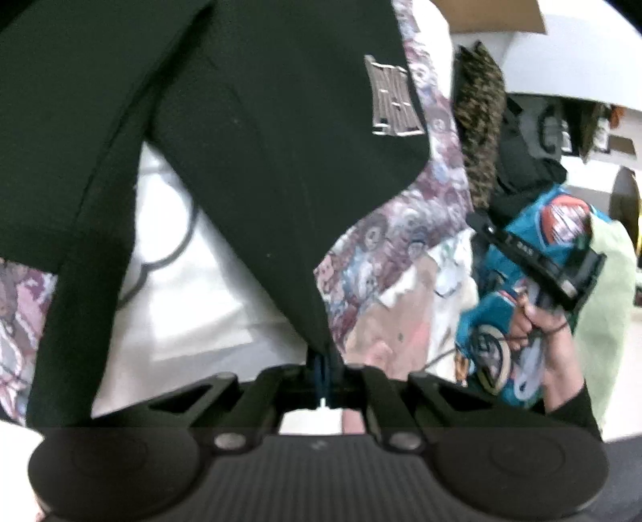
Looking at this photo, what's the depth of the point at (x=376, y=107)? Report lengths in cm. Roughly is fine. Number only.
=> 20
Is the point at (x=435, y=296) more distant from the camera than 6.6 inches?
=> yes
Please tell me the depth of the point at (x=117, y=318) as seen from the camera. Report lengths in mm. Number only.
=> 92
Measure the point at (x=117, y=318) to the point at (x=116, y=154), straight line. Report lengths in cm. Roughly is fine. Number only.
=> 6
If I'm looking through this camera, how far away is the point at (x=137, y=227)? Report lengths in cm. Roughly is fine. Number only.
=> 9
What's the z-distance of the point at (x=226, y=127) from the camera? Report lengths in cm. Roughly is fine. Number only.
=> 11
